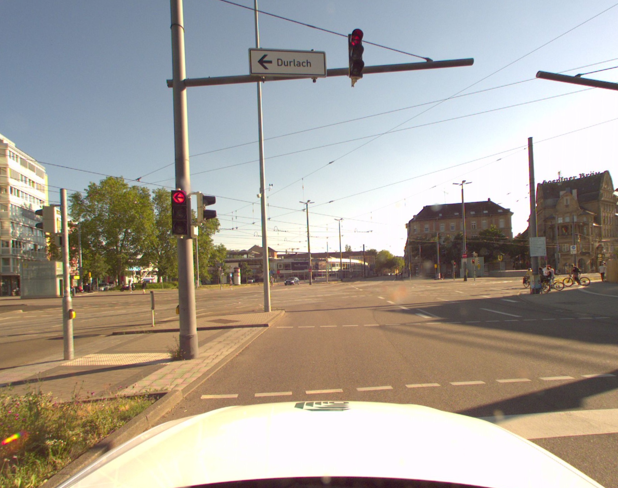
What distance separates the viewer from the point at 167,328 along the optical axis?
10.0 m

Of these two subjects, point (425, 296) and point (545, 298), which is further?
point (425, 296)

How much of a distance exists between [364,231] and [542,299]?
52.3 ft

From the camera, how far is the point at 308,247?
2181 inches

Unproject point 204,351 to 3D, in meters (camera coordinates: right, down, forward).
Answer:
(-2.19, 2.24, 6.89)

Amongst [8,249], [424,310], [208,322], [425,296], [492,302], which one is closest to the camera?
[208,322]

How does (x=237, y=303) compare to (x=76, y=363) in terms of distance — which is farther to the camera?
(x=237, y=303)

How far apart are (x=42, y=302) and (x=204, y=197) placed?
33.5 m

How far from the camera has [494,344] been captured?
7.03 metres

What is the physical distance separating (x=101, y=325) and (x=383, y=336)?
1047cm

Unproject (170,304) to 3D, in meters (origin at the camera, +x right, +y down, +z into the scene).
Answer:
(-9.31, 4.05, 22.43)

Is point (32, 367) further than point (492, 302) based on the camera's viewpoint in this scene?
No

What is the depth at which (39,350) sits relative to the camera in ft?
26.1

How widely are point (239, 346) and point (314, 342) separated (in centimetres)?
171

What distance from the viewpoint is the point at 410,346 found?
22.7ft

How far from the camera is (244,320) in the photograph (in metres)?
11.1

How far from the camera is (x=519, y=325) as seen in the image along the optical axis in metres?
9.60

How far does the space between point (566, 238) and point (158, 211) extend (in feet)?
308

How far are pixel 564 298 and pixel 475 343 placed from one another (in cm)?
1431

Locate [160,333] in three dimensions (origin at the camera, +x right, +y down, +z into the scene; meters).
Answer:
(-4.34, 2.59, 9.67)

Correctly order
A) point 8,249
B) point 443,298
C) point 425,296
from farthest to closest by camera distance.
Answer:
point 8,249 > point 425,296 > point 443,298

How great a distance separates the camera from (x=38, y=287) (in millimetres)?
38379

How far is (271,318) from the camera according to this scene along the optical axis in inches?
444
